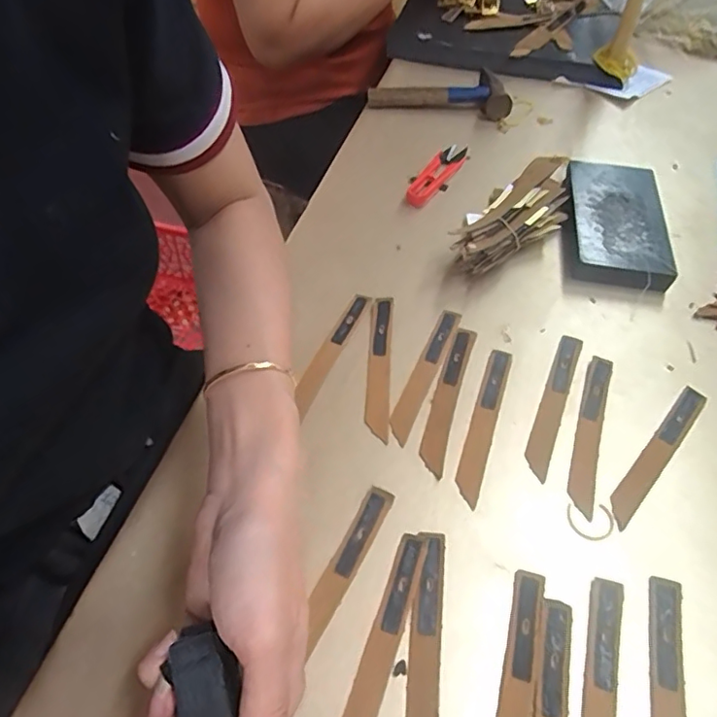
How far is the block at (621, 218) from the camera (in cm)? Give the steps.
Endpoints: (618, 165), (618, 286)
Real size ≈ 11.3 cm
Size in the image = 286 − 165 = 121 px
Focal length ≈ 560 px
Distance = focal length × real size / size in the image = 560 × 11.3 / 121 = 52.3 cm
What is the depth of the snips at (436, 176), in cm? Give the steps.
Endpoints: (407, 204), (466, 146)
Real size ≈ 8.6 cm
Size in the image = √((466 − 407)² + (204 − 146)²) = 83 px
Distance = focal length × real size / size in the image = 560 × 8.6 / 83 = 58.0 cm
